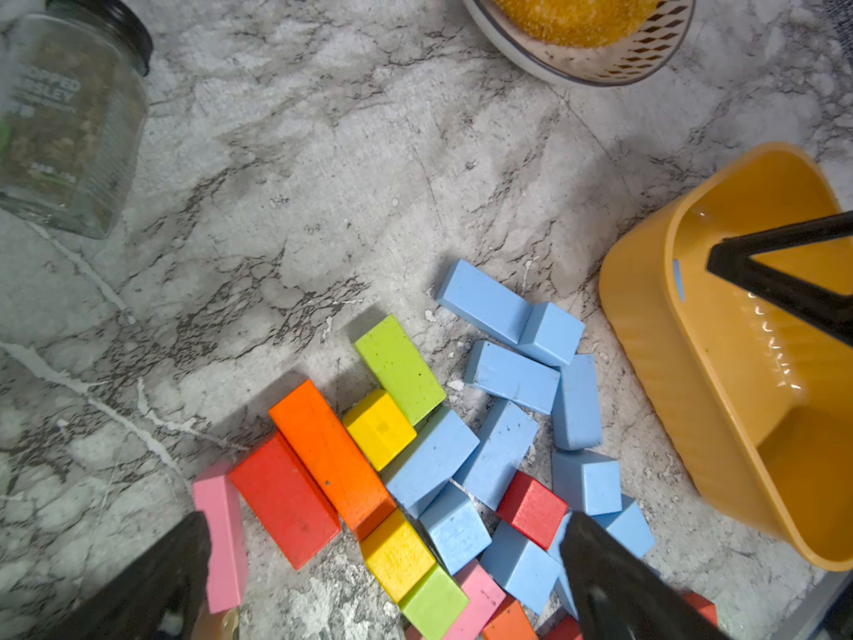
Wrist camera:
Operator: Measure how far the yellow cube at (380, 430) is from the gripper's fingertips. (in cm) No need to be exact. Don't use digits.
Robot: ten centimetres
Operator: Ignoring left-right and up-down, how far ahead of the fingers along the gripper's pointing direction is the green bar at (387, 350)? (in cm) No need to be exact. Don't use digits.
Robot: twelve centimetres
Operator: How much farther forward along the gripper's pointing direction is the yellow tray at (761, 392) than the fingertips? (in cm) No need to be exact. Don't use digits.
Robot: eighteen centimetres
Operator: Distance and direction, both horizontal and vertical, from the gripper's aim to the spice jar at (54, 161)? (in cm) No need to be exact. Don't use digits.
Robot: left fourteen centimetres, up eight centimetres
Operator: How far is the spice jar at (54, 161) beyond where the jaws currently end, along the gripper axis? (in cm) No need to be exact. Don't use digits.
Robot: eleven centimetres
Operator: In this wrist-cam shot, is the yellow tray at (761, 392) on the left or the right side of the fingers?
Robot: right
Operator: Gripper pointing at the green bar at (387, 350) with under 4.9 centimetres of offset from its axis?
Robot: yes
